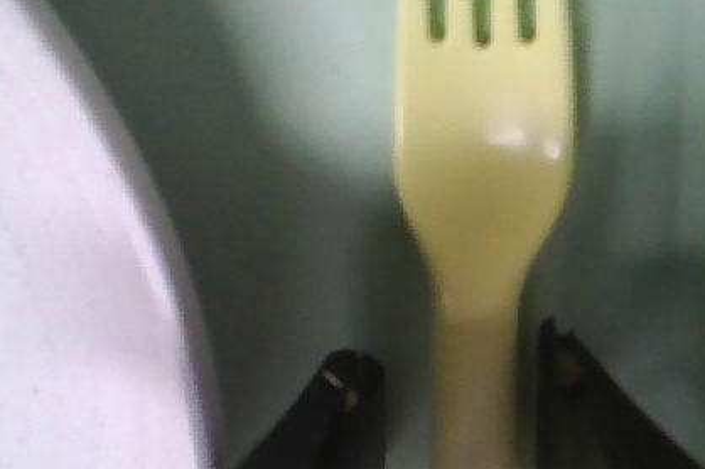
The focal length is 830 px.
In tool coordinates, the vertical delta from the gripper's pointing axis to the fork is 0.040 meters up.
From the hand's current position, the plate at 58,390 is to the left.
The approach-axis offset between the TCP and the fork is 0.015 meters.
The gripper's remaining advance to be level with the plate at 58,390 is 0.019 meters.
